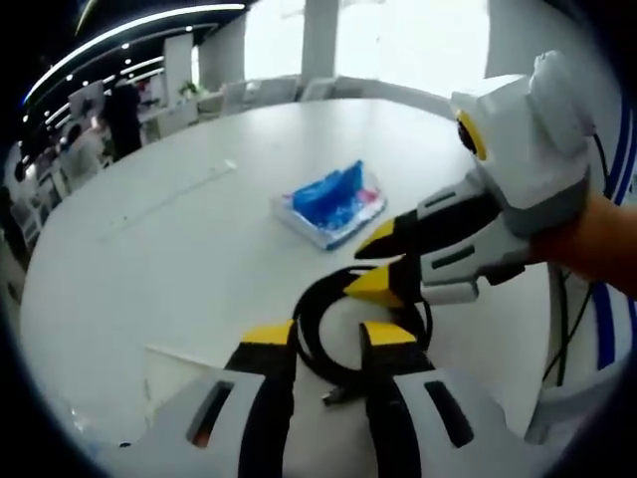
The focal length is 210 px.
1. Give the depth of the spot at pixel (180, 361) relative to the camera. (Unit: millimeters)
119 millimeters, roughly.
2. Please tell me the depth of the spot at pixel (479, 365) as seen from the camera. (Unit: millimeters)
It's about 125 millimeters away.
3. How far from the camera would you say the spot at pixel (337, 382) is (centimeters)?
12.5 centimeters from the camera.
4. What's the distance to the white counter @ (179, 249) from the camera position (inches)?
Its depth is about 8.2 inches.
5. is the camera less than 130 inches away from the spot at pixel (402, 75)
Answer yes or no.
yes
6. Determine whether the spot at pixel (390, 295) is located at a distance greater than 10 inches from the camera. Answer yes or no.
no
